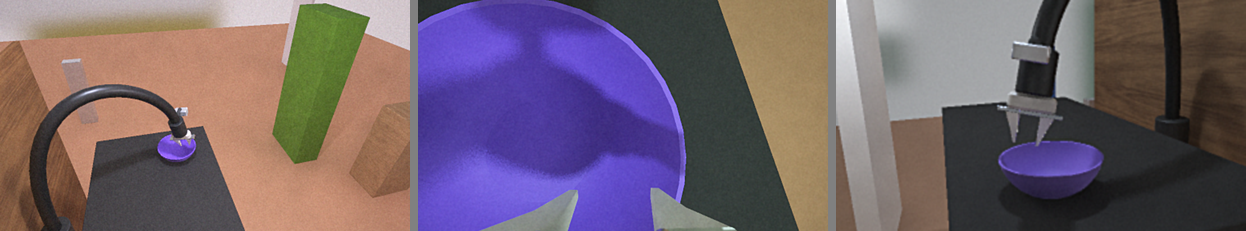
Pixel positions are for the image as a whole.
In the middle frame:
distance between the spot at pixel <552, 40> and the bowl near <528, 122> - 5.9 cm.
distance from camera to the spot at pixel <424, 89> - 15.9 cm.
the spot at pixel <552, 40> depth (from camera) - 17.0 cm.
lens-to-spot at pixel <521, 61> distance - 18.0 cm.
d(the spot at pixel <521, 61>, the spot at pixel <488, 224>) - 10.4 cm.
